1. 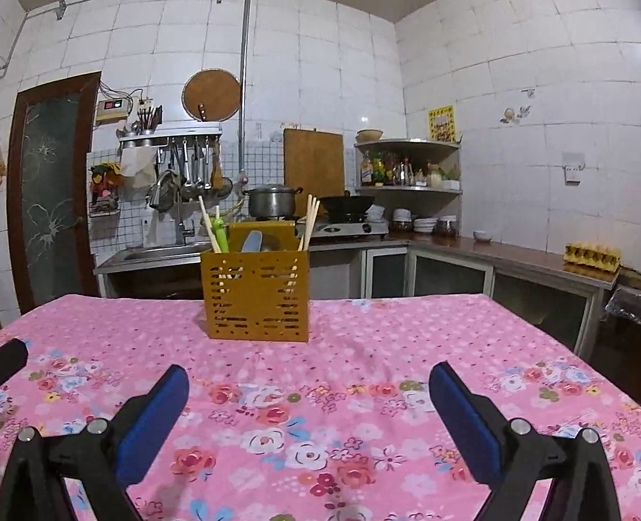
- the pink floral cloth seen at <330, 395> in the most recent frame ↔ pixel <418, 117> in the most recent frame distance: 2.352 m
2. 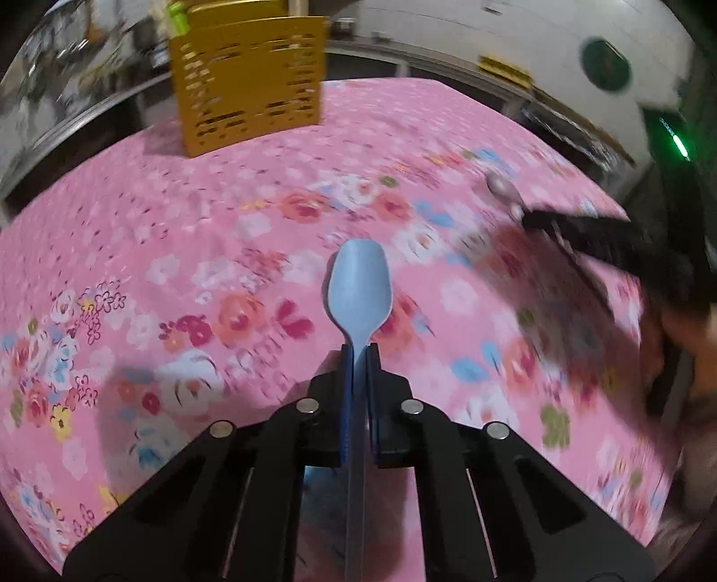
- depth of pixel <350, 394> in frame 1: 0.280 m
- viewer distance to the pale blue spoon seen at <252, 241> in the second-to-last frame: 0.442 m
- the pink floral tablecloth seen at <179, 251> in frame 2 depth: 0.151 m
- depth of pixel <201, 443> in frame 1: 0.199 m
